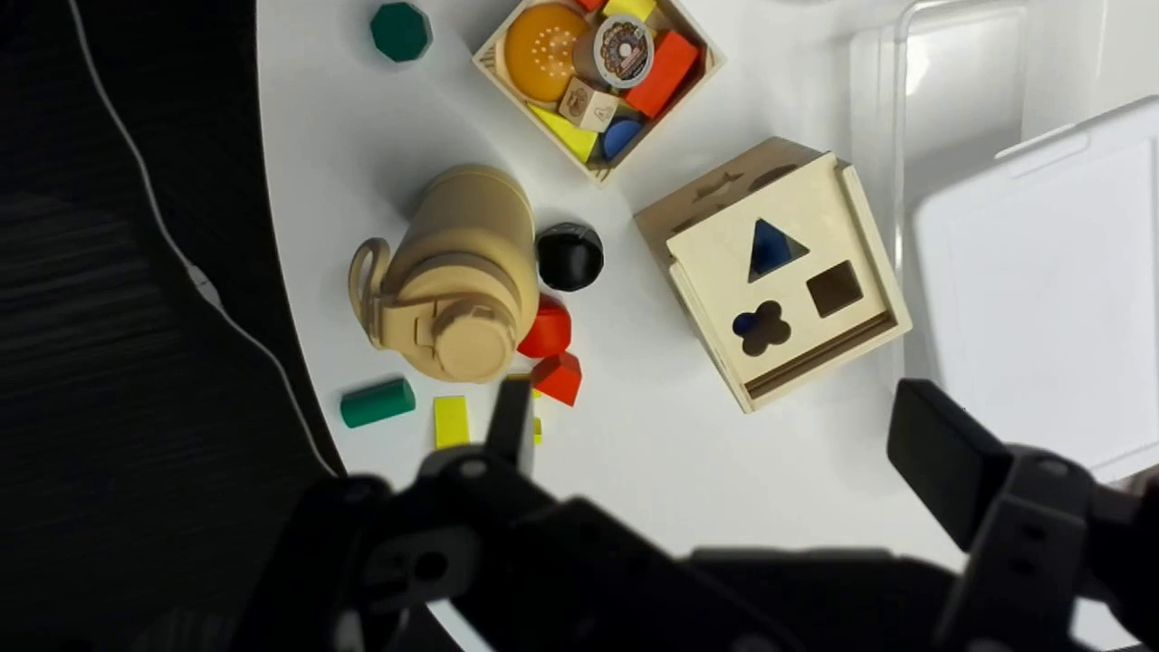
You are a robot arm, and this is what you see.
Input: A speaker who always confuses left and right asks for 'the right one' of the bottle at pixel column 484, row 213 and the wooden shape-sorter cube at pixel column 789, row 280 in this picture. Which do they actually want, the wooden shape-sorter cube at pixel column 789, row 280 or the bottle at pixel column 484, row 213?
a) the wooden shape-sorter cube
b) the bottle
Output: b
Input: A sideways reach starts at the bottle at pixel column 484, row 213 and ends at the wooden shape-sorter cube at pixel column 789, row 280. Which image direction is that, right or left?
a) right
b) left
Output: a
